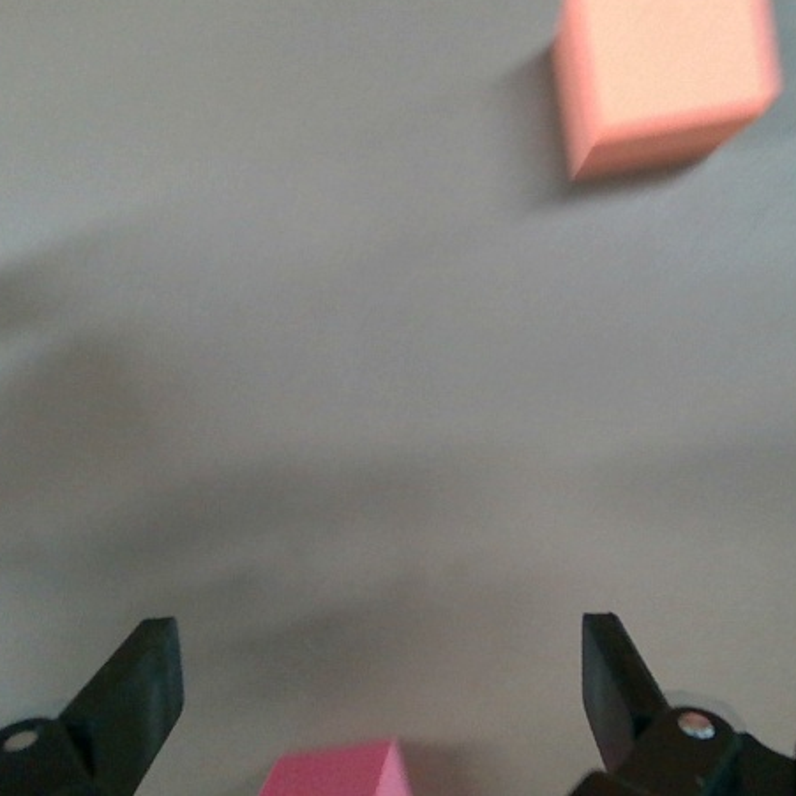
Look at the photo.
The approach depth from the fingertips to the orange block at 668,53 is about 79 mm.
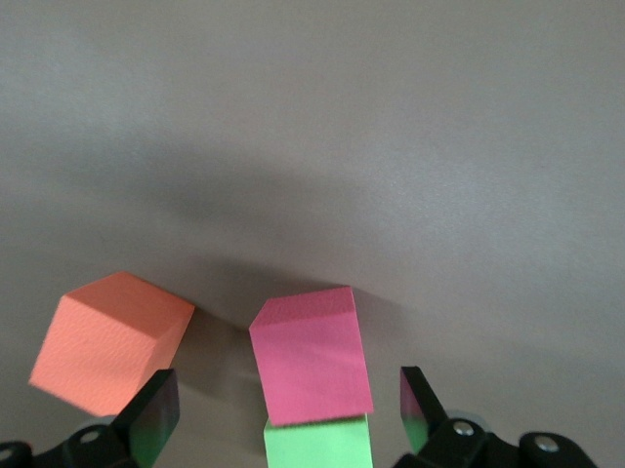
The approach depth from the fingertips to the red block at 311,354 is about 40 mm.
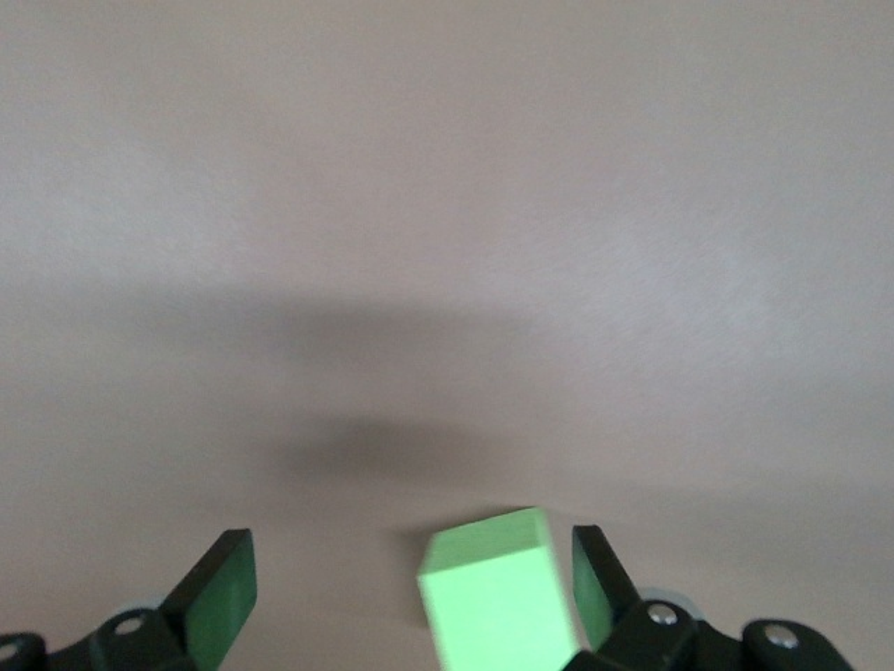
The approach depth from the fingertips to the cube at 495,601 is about 70 mm.
